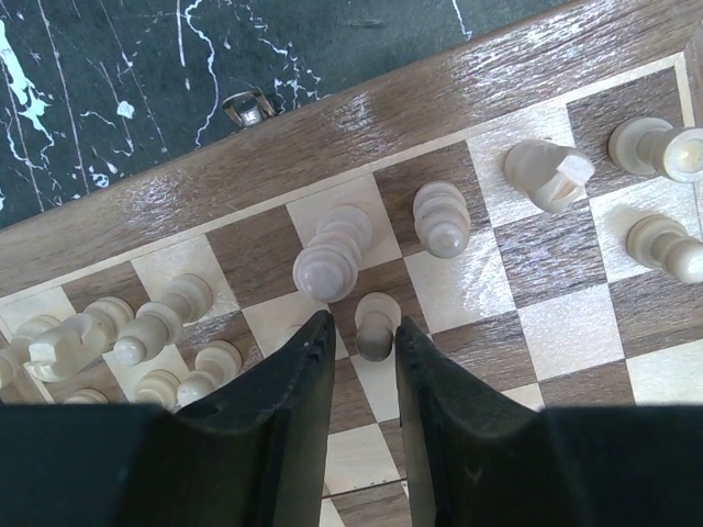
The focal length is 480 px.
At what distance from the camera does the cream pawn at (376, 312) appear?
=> 0.157 metres
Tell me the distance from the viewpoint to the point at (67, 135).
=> 0.184 metres
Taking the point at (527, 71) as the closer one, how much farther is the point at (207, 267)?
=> 0.032 metres
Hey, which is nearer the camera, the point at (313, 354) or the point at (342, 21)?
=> the point at (313, 354)
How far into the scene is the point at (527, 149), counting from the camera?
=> 0.130 metres
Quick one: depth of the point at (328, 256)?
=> 0.113 metres
